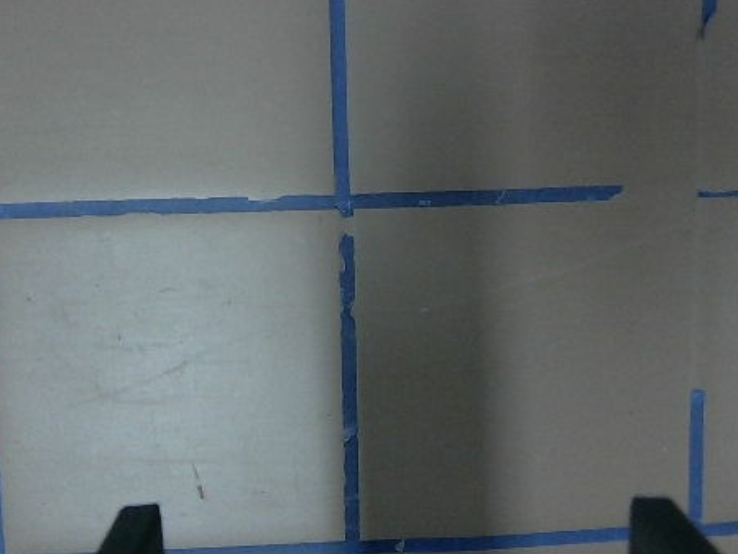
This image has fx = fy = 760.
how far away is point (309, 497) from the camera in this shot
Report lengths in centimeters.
That's 52.7 cm.
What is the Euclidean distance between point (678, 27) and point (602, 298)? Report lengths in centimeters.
My estimate is 18.5 cm.
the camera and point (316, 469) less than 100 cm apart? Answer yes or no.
Yes.
